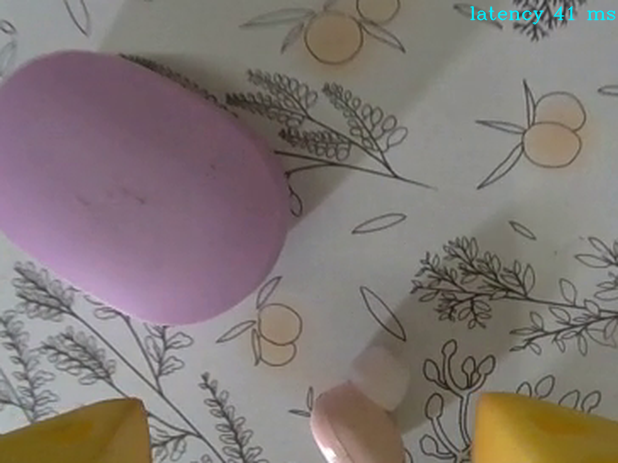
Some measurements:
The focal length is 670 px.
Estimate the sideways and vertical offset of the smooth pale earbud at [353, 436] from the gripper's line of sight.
0.3 inches to the right, 1.0 inches down.
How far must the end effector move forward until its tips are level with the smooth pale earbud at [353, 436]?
0.9 inches.
